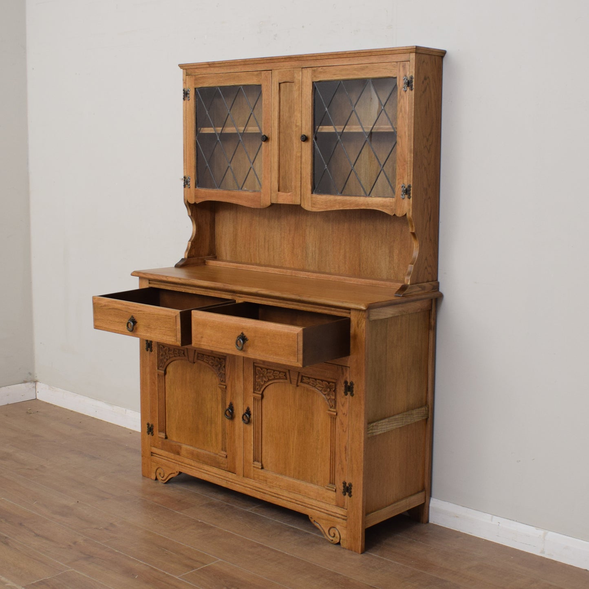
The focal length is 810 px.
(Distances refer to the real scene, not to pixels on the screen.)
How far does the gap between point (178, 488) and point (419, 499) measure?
1.04 metres

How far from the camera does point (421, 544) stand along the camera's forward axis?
297cm

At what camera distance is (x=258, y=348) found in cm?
280

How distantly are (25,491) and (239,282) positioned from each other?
1.28m

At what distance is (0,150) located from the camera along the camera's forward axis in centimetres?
464

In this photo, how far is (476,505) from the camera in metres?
3.06

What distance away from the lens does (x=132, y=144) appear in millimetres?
4172

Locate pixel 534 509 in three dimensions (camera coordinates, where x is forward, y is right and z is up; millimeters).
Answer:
(2912, 860, -770)

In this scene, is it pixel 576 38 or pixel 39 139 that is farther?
pixel 39 139

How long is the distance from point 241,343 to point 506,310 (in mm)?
953

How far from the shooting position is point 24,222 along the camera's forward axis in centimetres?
480

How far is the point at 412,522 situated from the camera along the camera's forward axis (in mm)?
3182

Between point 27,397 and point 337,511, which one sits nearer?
point 337,511

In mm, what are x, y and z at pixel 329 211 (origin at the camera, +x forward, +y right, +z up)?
(3352, 146, 343)

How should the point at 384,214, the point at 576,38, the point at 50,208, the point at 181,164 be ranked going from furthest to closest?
the point at 50,208 > the point at 181,164 > the point at 384,214 > the point at 576,38

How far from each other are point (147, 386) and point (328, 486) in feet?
3.38

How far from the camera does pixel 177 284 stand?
3393 mm

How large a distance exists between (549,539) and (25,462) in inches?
92.1

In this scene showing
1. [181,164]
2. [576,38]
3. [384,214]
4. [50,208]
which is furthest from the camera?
[50,208]

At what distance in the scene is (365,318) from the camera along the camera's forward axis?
9.07 ft

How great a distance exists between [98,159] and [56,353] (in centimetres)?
120

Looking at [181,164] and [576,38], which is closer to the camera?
[576,38]

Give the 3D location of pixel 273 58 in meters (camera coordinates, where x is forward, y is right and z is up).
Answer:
(3.14, -0.08, 0.91)
